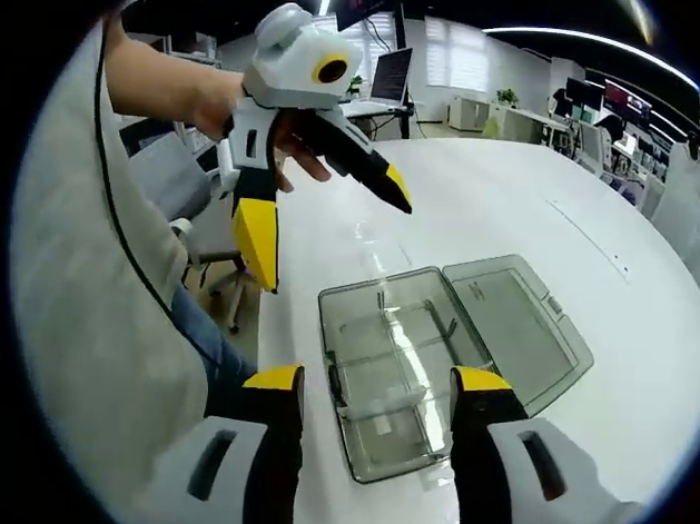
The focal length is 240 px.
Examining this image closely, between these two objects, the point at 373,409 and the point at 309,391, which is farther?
the point at 309,391

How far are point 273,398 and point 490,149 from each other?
869 mm

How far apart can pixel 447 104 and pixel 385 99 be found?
4.09 metres

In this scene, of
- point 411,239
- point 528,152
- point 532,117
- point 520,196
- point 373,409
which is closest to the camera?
point 373,409

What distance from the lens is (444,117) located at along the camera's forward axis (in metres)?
3.72

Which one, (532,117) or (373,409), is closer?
(373,409)

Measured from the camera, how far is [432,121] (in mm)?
3809

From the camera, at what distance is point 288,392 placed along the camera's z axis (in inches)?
3.23

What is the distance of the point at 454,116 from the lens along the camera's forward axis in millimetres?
3498

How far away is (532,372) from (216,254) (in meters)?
0.93

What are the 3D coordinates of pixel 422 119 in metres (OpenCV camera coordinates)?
(1.345, -2.776, 3.779)

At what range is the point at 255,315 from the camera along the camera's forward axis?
116.8 cm

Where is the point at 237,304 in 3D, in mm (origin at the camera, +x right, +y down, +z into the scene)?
(-616, 227, 1162)

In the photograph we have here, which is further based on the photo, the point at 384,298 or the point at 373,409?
the point at 384,298

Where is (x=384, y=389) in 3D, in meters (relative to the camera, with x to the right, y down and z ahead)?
(0.028, 0.111, 0.180)

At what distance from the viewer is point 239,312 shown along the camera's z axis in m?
1.19

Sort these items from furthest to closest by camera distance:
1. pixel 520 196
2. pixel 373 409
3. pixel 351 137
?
1. pixel 520 196
2. pixel 351 137
3. pixel 373 409

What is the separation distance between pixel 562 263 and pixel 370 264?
0.978 feet

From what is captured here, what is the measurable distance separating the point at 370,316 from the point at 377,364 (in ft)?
0.18

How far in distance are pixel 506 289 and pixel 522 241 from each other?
13.5 cm

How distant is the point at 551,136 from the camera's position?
7.186ft

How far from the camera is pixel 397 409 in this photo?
16.5cm

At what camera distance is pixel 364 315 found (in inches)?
9.40
